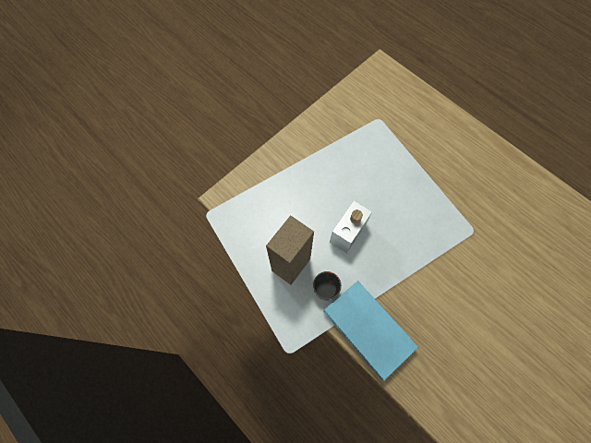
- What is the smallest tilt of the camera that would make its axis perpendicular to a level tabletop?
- 21°.
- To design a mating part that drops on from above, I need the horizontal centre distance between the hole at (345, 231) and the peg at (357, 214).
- 2.7 centimeters.
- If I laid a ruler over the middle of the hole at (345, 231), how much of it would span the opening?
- 1.5 centimeters.
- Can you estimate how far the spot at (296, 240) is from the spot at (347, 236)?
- 12.9 centimeters.
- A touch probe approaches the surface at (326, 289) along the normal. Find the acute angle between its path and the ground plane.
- 90°.
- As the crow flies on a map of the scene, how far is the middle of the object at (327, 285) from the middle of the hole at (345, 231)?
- 9.2 centimeters.
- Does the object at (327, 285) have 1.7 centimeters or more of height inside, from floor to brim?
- Yes.
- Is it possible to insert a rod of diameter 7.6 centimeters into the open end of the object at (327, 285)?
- No.
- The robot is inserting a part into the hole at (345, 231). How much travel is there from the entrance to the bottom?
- 0.6 centimeters.
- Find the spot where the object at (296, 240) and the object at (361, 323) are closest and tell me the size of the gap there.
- 7.1 centimeters.
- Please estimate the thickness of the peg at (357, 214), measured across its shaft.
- 1.9 centimeters.
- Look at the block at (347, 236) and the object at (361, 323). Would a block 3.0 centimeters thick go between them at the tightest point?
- Yes.
